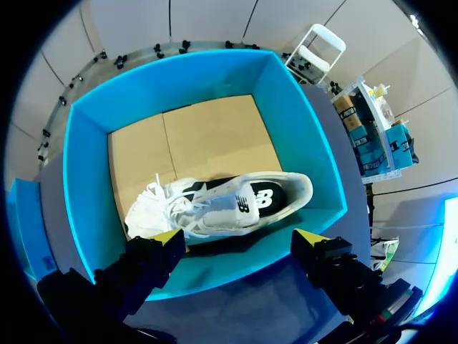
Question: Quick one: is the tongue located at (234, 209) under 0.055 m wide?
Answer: Yep.

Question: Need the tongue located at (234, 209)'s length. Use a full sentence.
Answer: Measured end to end, the tongue located at (234, 209) is approximately 0.067 m.

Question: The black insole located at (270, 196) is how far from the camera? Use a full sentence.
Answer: The camera depth at the black insole located at (270, 196) is 0.251 m.

